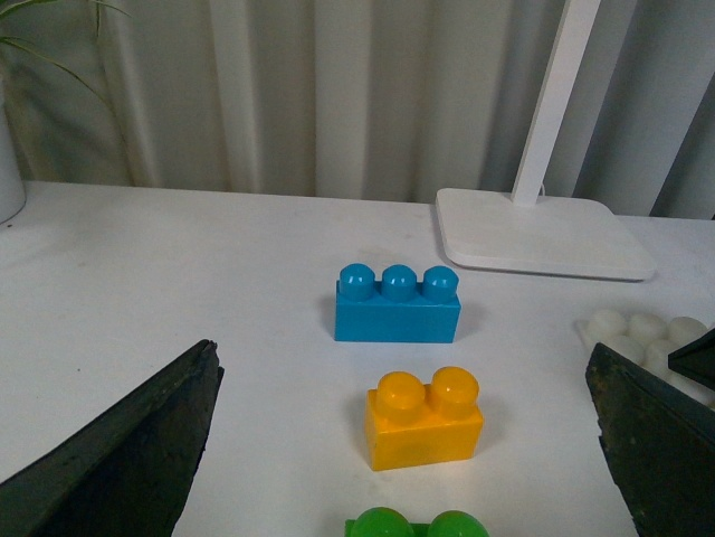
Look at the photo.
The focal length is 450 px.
<question>From what you can see on screen, is the blue brick at pixel x=400, y=308 up or down from the yellow block at pixel x=418, y=424?
Options: up | down</question>
<answer>up</answer>
<question>Does the blue brick at pixel x=400, y=308 measure over 3.4 cm across?
Options: Yes | No</question>
<answer>Yes</answer>
<question>Quick one: the yellow block at pixel x=418, y=424 wider than 20 cm?
Options: Yes | No</question>
<answer>No</answer>
